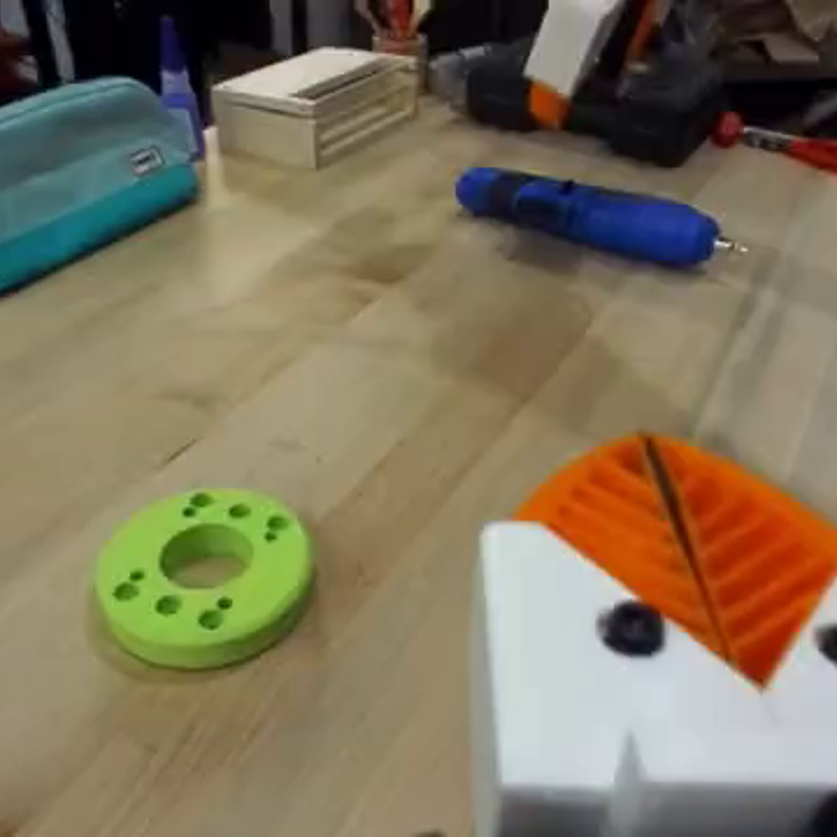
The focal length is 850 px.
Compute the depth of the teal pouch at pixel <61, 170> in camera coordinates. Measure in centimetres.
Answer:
59.1 cm
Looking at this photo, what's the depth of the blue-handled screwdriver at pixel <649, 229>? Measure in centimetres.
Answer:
61.6 cm
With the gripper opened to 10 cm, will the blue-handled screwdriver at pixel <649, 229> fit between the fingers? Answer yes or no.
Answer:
Yes
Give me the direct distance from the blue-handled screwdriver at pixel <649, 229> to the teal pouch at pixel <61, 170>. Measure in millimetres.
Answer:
419 mm
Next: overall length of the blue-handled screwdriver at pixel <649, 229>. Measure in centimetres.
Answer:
22.9 cm
